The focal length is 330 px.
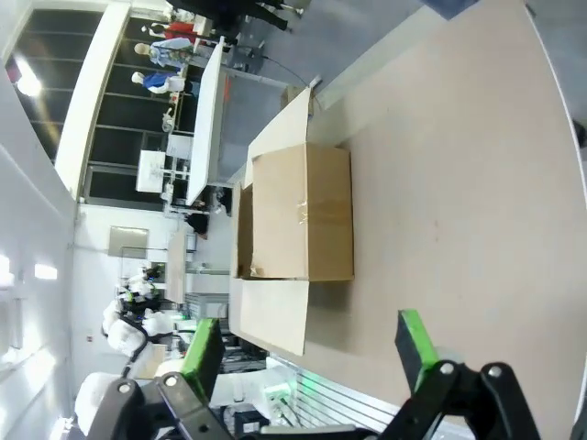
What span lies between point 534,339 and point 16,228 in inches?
156.03

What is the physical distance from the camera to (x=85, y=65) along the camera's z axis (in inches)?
199.32

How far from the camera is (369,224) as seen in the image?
1.901 ft

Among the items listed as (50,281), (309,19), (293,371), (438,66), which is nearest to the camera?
(438,66)

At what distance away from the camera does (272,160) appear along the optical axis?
0.625m

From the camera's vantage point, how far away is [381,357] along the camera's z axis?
20.21 inches

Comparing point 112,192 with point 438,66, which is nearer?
point 438,66

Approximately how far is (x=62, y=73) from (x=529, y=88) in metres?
7.023

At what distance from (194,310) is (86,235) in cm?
404.3

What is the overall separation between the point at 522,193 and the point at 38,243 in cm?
458.5

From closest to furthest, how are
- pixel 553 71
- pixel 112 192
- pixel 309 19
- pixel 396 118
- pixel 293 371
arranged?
pixel 553 71
pixel 396 118
pixel 293 371
pixel 309 19
pixel 112 192

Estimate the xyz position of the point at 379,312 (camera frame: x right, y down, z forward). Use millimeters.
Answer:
(143, 143, 534)

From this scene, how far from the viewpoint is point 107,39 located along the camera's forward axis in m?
5.277

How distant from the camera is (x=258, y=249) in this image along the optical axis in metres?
0.617

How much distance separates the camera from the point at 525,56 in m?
0.308

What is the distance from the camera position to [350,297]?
1.989 feet

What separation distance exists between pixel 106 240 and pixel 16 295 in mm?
2817

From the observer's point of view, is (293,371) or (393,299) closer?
(393,299)

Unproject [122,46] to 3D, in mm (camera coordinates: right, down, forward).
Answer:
(-3513, -3698, 5429)

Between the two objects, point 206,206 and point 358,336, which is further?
point 206,206

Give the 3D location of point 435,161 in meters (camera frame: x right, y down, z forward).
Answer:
(0.207, -0.096, 0.453)

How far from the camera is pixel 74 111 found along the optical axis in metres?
5.035

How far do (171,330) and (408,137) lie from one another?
7.450 feet
